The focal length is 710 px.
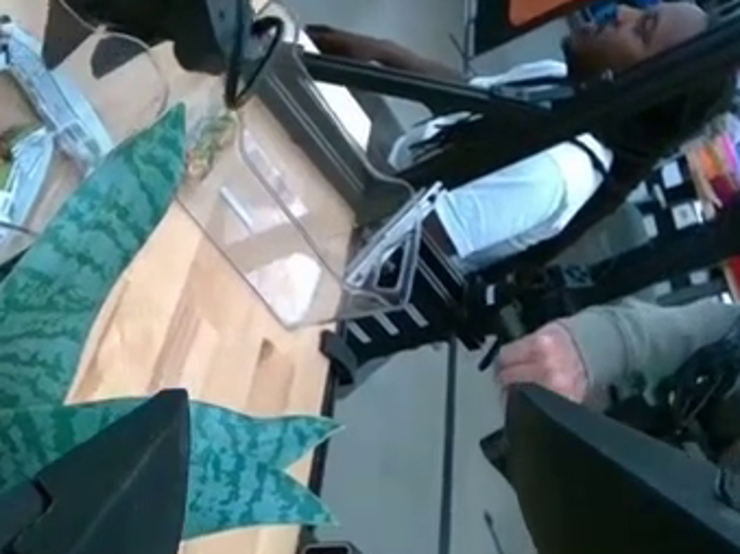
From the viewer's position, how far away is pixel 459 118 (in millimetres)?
776

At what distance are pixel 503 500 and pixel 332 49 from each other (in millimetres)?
2178

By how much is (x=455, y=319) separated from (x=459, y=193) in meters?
0.348

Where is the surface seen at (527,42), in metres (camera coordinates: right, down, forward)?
(0.878, -1.339, 4.186)

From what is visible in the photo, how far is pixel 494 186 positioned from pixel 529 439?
1.161 meters

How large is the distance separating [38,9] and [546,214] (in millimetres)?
903

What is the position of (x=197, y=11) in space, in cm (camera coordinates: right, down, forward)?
(-9.9, -15.1, 39.4)

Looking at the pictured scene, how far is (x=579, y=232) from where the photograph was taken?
1287 mm

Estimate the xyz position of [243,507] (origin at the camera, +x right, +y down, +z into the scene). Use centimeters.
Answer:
(-3.4, 6.2, 18.6)

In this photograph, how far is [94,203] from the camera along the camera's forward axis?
195 mm

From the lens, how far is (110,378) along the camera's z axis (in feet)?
1.468

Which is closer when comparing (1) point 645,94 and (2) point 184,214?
(2) point 184,214

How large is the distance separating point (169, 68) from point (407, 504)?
6.701 feet

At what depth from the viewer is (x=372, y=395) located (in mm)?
2413

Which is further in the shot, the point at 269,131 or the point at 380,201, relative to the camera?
the point at 380,201

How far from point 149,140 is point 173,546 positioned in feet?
0.454

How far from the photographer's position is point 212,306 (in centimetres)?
56.2

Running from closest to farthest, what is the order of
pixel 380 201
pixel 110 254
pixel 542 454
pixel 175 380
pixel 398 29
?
pixel 542 454, pixel 110 254, pixel 175 380, pixel 380 201, pixel 398 29

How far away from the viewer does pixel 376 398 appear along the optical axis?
2.441m

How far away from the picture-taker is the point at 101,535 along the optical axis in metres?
0.064

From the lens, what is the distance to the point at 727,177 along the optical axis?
3.953 meters

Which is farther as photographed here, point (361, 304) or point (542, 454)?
point (361, 304)

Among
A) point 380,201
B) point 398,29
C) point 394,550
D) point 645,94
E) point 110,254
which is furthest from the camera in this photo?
point 398,29
